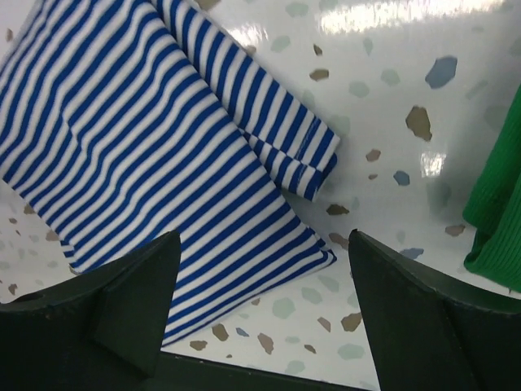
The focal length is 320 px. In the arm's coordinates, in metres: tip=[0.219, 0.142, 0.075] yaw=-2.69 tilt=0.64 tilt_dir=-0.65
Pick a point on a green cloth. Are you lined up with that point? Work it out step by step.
Green cloth: pixel (492, 209)
Where the gripper would land if lowered straight down: (286, 212)
Offset right in the image ~ 0.095 m
Offset up in the image ~ 0.018 m
Image right, in the arm's axes = (cos(yaw), sin(yaw)) = (cos(-2.69), sin(-2.69)) = (-0.900, -0.436)
Image up, in the arm's axes = (-sin(yaw), cos(yaw)) = (0.436, -0.900)
Move = offset right * image right + offset up * image up = 0.095 * (-0.900, -0.436) + 0.018 * (0.436, -0.900) = (-0.078, -0.058) m
Goal = tip + move = (0.219, 0.142) + (-0.078, -0.058) = (0.141, 0.084) m
Distance to move = sqrt((-0.078)**2 + (-0.058)**2) = 0.097 m
Lined up (within 0.02 m)? 0.097 >= 0.02, so no
